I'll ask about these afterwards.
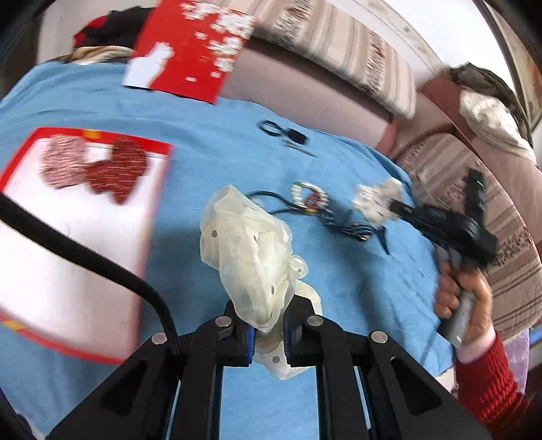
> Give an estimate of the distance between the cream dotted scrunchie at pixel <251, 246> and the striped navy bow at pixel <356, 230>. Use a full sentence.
The straight-line distance between the cream dotted scrunchie at pixel <251, 246> and the striped navy bow at pixel <356, 230> is 317 millimeters.
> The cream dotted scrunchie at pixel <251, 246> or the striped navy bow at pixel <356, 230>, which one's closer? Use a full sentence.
Looking at the striped navy bow at pixel <356, 230> and the cream dotted scrunchie at pixel <251, 246>, what sits nearer the lens is the cream dotted scrunchie.
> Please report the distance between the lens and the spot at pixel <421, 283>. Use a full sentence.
Along the camera's viewing axis, the spot at pixel <421, 283> is 365 millimeters out.
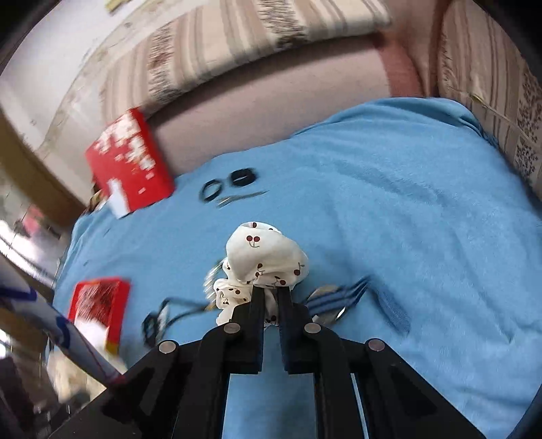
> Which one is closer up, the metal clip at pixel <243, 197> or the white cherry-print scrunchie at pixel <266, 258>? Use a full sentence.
For the metal clip at pixel <243, 197> versus the white cherry-print scrunchie at pixel <266, 258>, closer to the camera is the white cherry-print scrunchie.
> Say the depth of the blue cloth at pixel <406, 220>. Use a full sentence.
The camera's distance to the blue cloth at pixel <406, 220> comes out to 193 millimeters.
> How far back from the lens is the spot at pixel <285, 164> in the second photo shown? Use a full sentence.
The z-distance from the camera to the spot at pixel <285, 164> in the second photo shown is 333 millimeters.
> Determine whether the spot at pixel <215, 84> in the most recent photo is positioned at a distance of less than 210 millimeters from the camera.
no
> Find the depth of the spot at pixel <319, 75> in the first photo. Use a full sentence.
The range from the camera to the spot at pixel <319, 75> in the first photo is 444 millimeters.
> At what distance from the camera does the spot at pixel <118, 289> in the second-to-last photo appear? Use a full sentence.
The estimated depth of the spot at pixel <118, 289> in the second-to-last photo from the camera is 152 millimeters.
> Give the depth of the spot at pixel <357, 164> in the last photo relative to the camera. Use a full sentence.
The camera depth at the spot at pixel <357, 164> in the last photo is 262 millimeters.
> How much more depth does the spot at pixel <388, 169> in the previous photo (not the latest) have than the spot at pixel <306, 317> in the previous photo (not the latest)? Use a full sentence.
The front-to-back separation from the spot at pixel <306, 317> in the previous photo (not the latest) back to the spot at pixel <388, 169> in the previous photo (not the latest) is 522 millimeters.
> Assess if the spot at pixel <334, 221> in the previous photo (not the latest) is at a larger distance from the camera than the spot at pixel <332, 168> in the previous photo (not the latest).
no
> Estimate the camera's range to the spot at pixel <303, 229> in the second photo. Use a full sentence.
Measured from the camera, the spot at pixel <303, 229> in the second photo is 246 millimeters away.
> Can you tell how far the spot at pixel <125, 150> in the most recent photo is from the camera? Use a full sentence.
The distance between the lens and the spot at pixel <125, 150> in the most recent photo is 367 millimeters.
